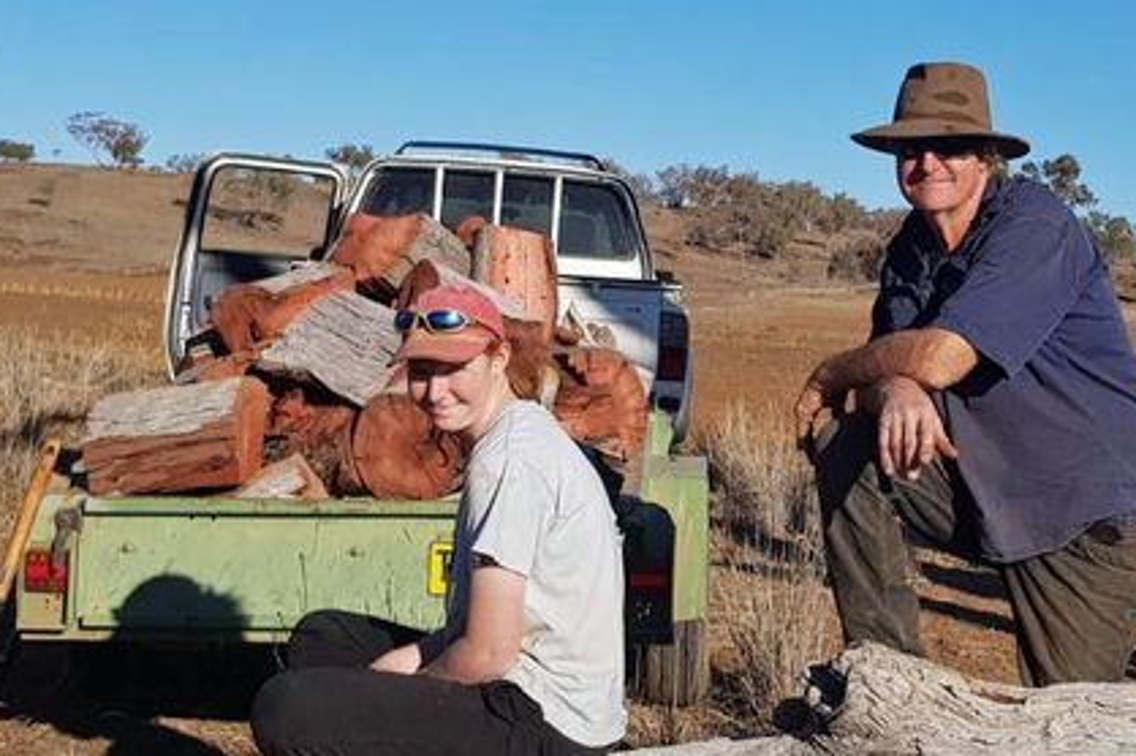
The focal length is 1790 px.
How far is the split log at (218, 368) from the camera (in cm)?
577.7
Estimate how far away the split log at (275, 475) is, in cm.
521.5
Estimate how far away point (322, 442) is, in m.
5.539
